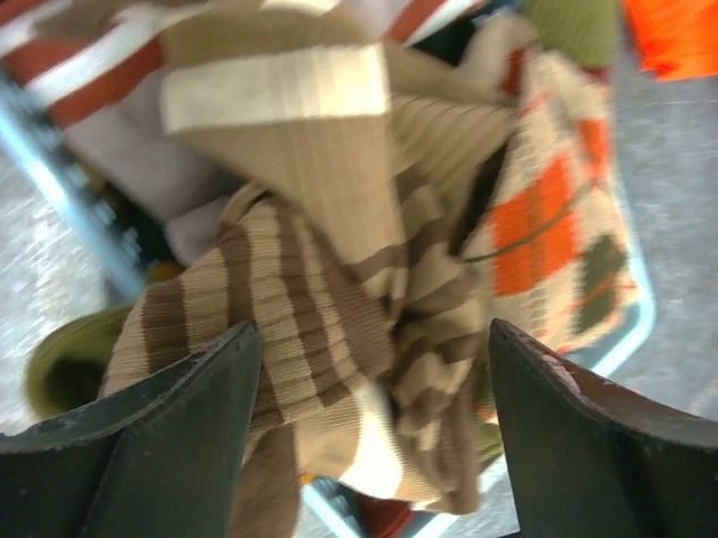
In this image, the depth of the surface at (619,128) is roughly 0.349 m.
In this image, the depth of the surface at (649,395) is roughly 0.425 m.
In this image, the depth of the surface at (248,398) is roughly 0.136 m.
In this image, the depth of the surface at (112,37) is roughly 0.163 m.
In this image, the depth of the surface at (528,400) is roughly 0.107 m.
In this image, the depth of the surface at (180,497) is roughly 0.090 m.
The surface at (610,463) lies at roughly 0.070 m from the camera.
